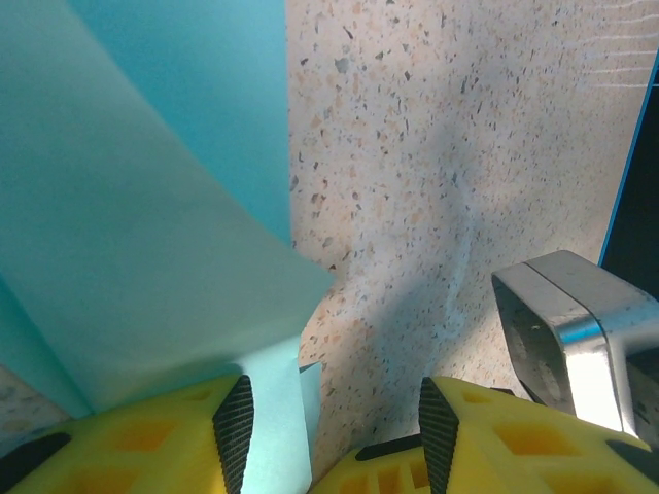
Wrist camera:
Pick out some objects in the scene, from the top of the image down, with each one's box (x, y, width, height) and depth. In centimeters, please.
- light blue paper sheet: [70, 0, 220, 243]; 7.2 cm
- light blue paper sheet: [0, 0, 331, 494]; 7.0 cm
- light blue paper sheet: [0, 277, 91, 141]; 6.1 cm
- light blue paper sheet: [301, 363, 20, 90]; 11.5 cm

